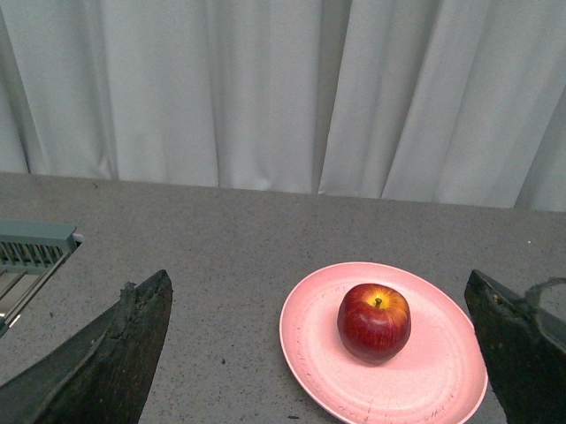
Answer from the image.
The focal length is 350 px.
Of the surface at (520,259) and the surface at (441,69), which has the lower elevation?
the surface at (520,259)
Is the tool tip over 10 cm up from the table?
yep
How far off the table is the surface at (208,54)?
25.0 cm
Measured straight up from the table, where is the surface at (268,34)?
28.6 cm
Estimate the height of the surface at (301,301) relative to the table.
1.9 cm
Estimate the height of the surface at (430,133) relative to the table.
14.6 cm
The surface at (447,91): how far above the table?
21.9 cm
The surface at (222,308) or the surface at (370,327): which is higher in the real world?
the surface at (370,327)
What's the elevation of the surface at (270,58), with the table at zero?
25.0 cm
